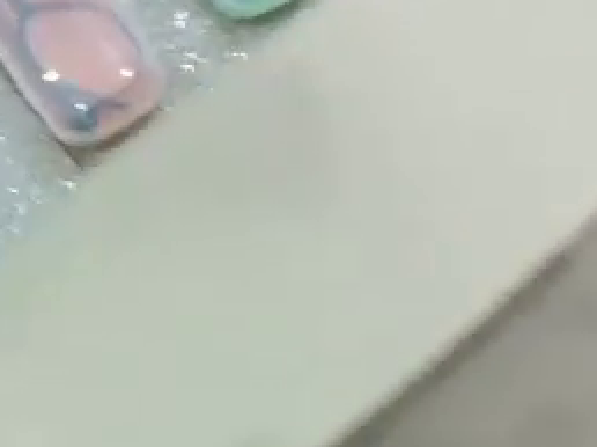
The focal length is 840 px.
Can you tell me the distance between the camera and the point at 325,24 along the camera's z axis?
0.322 meters

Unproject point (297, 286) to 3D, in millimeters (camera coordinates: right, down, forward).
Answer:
(0, 22, 297)

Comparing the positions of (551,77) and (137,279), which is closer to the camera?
(137,279)

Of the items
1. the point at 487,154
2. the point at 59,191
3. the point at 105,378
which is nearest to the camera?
the point at 105,378

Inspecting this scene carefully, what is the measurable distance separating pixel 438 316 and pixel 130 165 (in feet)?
0.405

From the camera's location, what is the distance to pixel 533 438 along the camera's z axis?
39.3cm

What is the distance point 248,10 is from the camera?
394mm

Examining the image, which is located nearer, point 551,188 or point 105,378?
point 105,378

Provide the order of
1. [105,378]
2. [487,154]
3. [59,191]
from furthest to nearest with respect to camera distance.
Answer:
1. [59,191]
2. [487,154]
3. [105,378]

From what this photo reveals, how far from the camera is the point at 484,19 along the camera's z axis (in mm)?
334

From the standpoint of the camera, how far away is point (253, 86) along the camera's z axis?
312 millimetres

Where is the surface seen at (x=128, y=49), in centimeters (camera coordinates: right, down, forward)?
(-7.9, -8.5, 39.3)

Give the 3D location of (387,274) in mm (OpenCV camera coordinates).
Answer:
(32, 18, 303)

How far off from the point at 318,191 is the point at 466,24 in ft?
0.316

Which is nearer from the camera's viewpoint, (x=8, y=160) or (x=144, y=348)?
(x=144, y=348)

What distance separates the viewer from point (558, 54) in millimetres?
337

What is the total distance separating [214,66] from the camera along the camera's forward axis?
406 millimetres

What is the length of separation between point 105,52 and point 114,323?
161mm

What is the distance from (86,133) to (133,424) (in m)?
0.160

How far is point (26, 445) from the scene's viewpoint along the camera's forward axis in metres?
0.271

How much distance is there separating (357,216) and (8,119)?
0.185m

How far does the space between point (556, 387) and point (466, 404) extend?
49 mm

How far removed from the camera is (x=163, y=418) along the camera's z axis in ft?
0.920
